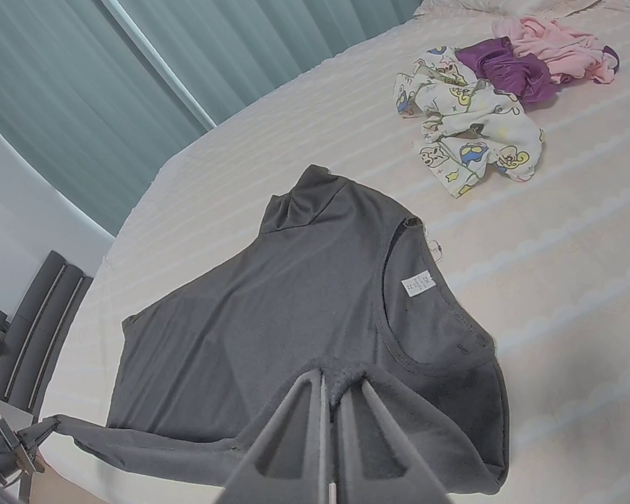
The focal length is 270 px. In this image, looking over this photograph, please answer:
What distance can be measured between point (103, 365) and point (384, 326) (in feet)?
2.083

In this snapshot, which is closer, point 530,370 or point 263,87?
point 530,370

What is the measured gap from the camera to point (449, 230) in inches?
11.69

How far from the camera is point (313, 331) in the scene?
30.8 centimetres

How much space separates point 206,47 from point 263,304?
1.537 metres

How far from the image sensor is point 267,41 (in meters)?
1.217

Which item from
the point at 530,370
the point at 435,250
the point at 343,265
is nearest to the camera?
the point at 530,370

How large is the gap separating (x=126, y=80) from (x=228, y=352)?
1.819 meters

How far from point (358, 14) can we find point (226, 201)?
4.244ft

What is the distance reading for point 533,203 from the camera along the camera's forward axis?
0.832 feet

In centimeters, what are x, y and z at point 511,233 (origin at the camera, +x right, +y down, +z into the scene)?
(20.9, -1.6, 25.2)

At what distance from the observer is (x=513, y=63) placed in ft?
0.908

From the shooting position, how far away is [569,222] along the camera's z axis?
0.220 m

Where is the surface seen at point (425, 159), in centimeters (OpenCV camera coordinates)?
(16.3, -13.5, 37.5)

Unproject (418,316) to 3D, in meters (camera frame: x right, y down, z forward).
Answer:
(0.101, 0.065, 0.259)

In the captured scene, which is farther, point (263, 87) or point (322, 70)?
point (263, 87)

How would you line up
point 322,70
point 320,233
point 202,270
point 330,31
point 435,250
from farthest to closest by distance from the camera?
point 330,31 > point 322,70 > point 202,270 > point 320,233 > point 435,250

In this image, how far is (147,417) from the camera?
1.149 ft

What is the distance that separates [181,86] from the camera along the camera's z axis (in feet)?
4.478

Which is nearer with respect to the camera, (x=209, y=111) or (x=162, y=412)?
(x=162, y=412)

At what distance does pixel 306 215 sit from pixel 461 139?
0.254 meters

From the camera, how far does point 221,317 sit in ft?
1.299

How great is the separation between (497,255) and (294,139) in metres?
0.560
